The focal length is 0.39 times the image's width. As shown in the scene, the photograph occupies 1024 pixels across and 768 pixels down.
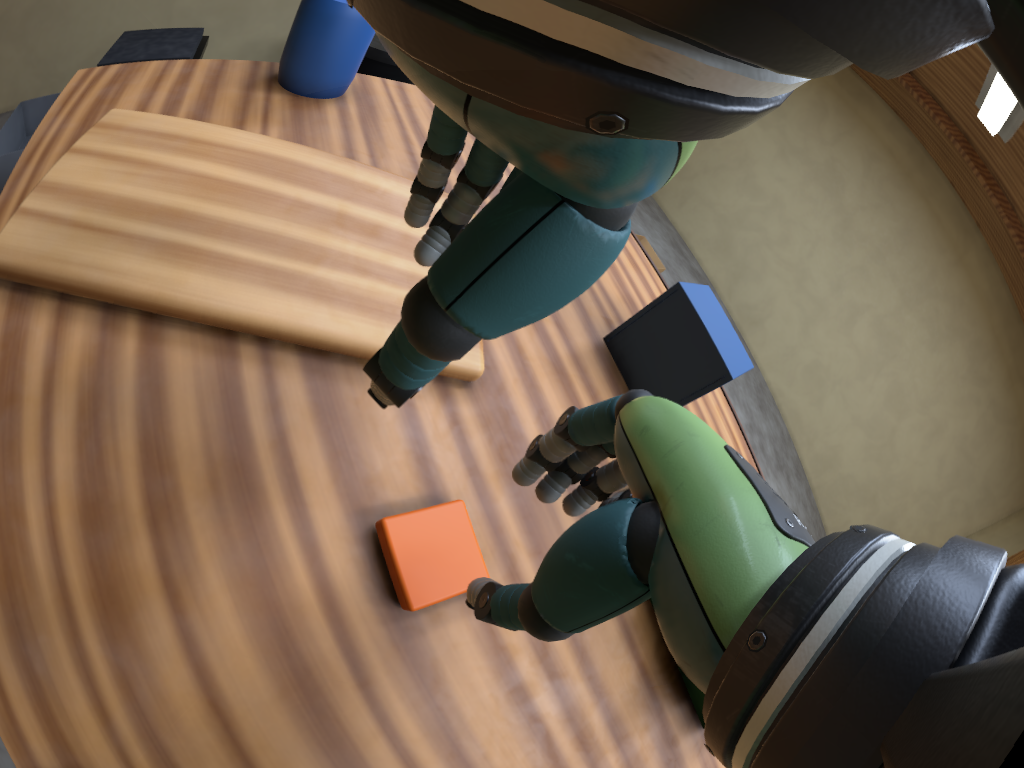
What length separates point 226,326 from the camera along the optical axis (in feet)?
0.83

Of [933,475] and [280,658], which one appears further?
[933,475]

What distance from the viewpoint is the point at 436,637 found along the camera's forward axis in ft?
0.83

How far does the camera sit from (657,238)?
3.61m

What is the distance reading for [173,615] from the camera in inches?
6.24

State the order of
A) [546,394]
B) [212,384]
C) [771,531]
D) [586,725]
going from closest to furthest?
[771,531] → [212,384] → [586,725] → [546,394]

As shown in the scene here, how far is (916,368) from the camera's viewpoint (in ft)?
8.00

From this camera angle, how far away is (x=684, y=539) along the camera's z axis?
7.6 cm

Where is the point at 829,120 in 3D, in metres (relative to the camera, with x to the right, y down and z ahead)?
(3.250, -2.697, 2.531)

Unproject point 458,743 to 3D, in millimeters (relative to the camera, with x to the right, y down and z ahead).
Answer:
(-41, 272, 215)

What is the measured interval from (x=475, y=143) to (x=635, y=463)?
0.417 ft

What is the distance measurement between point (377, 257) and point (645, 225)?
3829 millimetres

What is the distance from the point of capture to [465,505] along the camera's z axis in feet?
1.05

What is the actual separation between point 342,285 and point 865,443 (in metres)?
4.63

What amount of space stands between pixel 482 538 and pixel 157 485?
0.26 meters

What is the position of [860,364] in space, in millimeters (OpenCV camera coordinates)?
(3460, -194, 2911)

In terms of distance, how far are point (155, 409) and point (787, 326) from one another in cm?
456.4

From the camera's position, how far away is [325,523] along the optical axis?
250mm

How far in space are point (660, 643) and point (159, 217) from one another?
2.149ft

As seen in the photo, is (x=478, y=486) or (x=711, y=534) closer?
(x=711, y=534)

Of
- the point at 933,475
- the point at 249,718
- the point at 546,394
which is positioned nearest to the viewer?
the point at 249,718

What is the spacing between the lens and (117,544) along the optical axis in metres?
0.15
